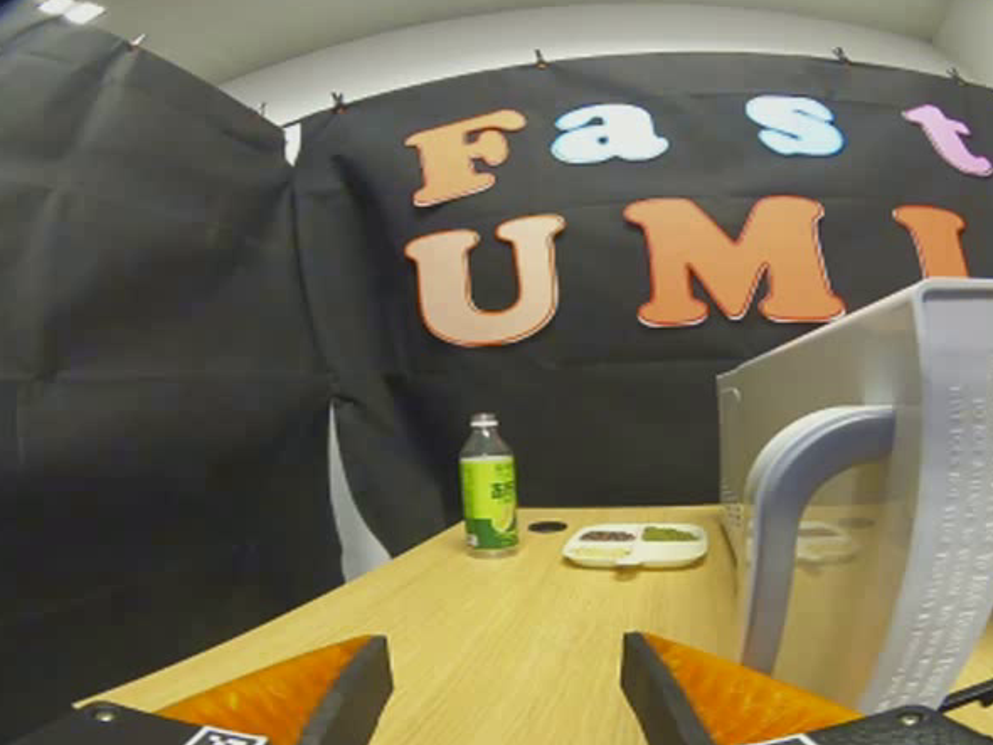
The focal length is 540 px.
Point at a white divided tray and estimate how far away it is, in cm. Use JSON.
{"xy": [588, 552], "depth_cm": 59.7}
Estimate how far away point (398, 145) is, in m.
1.013
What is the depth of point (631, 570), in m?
0.554
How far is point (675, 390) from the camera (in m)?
0.856
